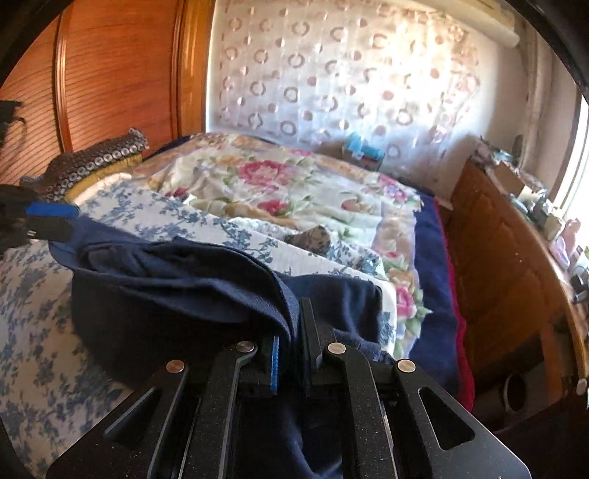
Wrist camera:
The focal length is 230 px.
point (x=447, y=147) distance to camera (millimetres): 1347
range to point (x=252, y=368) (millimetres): 69
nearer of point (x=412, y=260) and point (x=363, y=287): point (x=363, y=287)
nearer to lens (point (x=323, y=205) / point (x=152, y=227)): point (x=152, y=227)
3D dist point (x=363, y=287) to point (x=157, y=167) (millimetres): 1026
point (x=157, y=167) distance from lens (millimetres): 861
